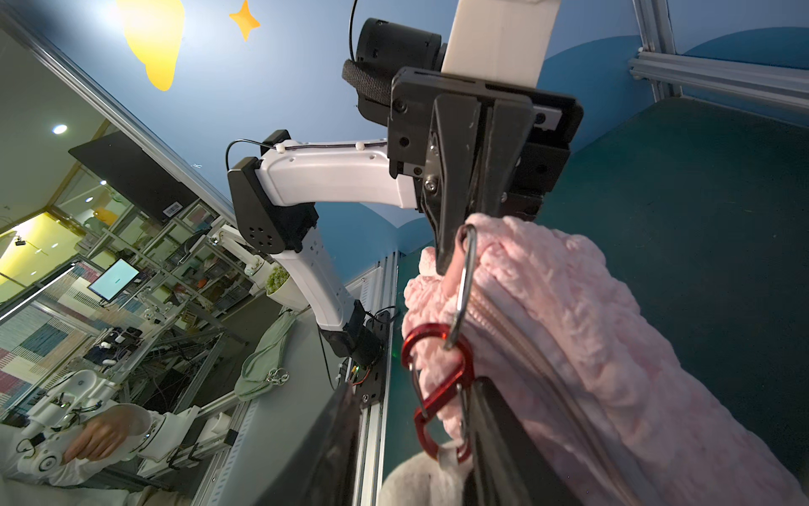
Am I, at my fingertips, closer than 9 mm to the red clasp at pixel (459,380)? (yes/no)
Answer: no
